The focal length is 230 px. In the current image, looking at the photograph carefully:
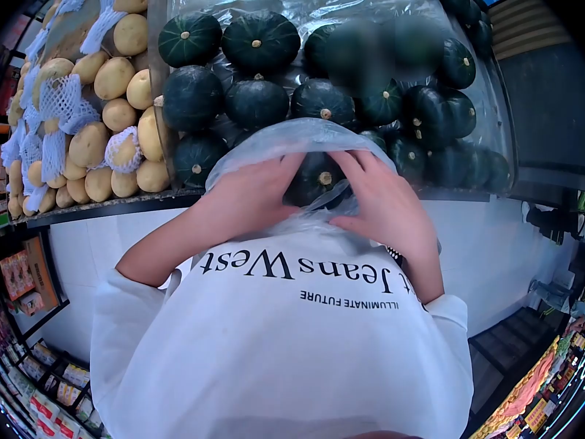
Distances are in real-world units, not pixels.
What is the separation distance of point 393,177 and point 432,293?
174 millimetres

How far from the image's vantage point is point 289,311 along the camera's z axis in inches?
6.13

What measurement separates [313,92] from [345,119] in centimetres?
5.4

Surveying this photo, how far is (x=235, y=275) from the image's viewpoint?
18.1 cm

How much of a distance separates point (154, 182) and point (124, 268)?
14.1 centimetres

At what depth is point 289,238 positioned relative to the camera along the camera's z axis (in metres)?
0.24

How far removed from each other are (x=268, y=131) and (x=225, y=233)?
118 mm

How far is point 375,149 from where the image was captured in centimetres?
24.1

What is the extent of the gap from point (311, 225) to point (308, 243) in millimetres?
41

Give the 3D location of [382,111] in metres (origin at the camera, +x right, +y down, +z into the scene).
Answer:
(0.131, -0.158, 0.282)

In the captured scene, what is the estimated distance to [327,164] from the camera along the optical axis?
277 millimetres

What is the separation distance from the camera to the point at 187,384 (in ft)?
0.35

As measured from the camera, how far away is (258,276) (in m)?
0.18

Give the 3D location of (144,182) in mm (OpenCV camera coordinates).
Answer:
(-234, -62, 299)

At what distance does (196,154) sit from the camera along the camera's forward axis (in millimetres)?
271

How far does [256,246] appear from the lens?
8.31 inches

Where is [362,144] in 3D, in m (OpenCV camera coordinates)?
(0.079, -0.085, 0.235)
